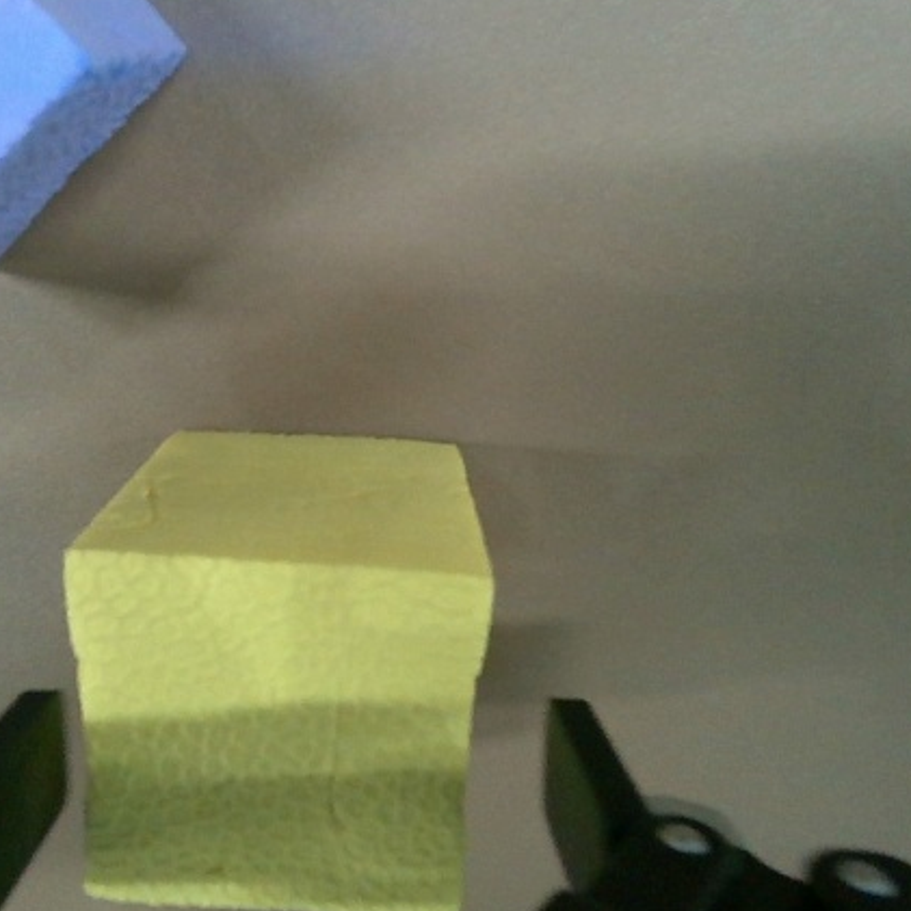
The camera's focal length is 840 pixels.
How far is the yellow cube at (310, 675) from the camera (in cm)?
11.6
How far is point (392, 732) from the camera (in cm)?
11.7
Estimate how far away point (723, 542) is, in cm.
17.7
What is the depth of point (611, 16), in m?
0.137
